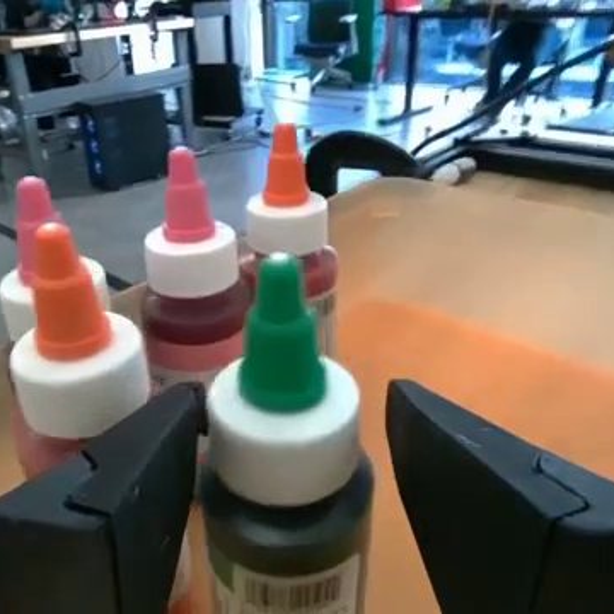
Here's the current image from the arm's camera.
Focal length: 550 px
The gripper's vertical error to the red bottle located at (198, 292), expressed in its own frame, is 0.7 cm up.
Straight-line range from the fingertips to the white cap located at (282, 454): 2.7 cm.
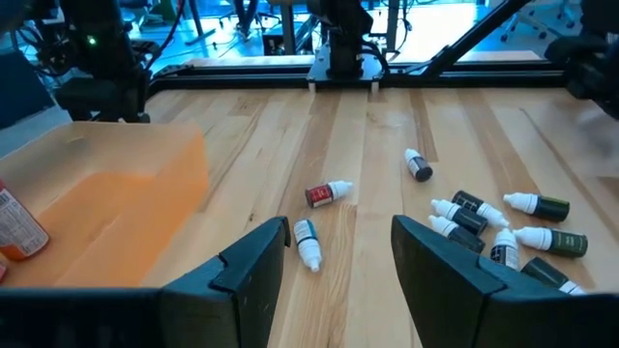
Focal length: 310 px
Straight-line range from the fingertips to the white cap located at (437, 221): 18.7 cm.
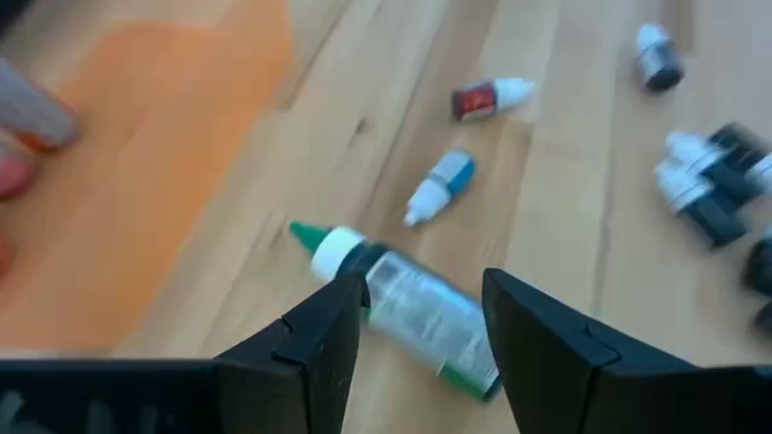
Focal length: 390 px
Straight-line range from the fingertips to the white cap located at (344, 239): 7.6 cm.
